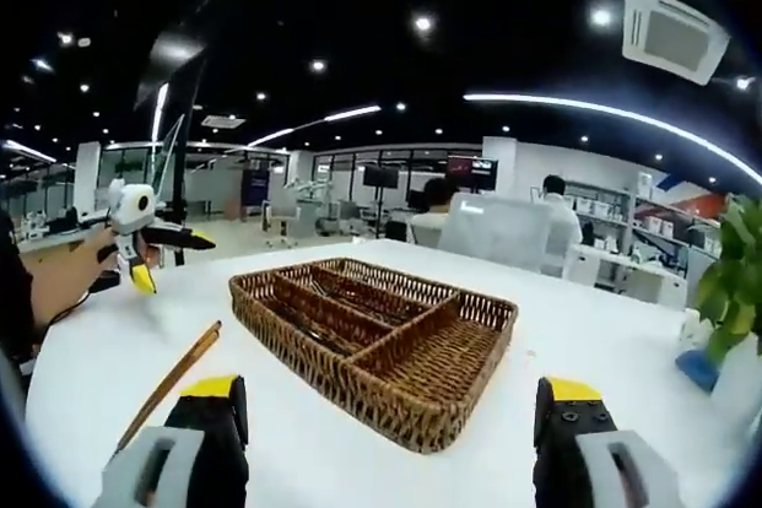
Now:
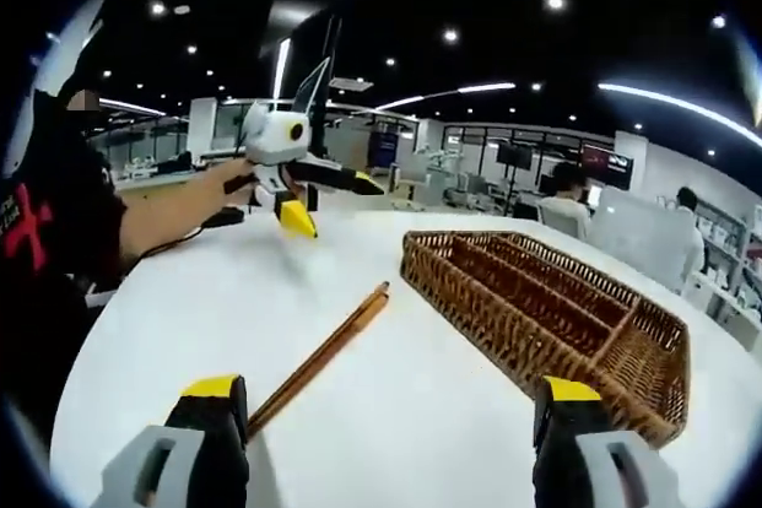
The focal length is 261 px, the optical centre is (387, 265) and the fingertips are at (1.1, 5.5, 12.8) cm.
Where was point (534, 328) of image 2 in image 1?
[303, 340]
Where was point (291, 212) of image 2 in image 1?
[138, 275]
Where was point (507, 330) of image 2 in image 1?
[290, 346]
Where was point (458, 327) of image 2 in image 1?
[269, 349]
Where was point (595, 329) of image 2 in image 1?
[383, 331]
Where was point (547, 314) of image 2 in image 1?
[346, 326]
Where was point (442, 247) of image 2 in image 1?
[267, 284]
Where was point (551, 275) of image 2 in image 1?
[363, 291]
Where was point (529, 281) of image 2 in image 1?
[326, 301]
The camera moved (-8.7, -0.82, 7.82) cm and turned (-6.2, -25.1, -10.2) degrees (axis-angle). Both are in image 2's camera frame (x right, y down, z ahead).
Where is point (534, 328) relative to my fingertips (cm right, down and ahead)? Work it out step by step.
Same point in image 1: (303, 340)
Lens distortion: too large to triangulate
Depth ≈ 15.8 cm
Right of the camera ≈ 10.3 cm
Down from the camera ≈ 4.4 cm
From the fingertips = (right, down, depth) − fingertips = (10.3, 4.4, 15.8) − (1.1, 5.5, 12.8) = (9.2, -1.1, 3.0) cm
Would closing now pinch that exact spot? no
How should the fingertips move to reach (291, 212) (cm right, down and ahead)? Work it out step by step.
Same point in image 1: (138, 275)
Lens distortion: too large to triangulate
Depth ≈ 23.4 cm
Right of the camera ≈ -9.2 cm
Down from the camera ≈ -5.1 cm
From the fingertips = (right, down, depth) − fingertips = (-9.2, -5.1, 23.4) − (1.1, 5.5, 12.8) = (-10.3, -10.6, 10.6) cm
Would closing now pinch that exact spot? no
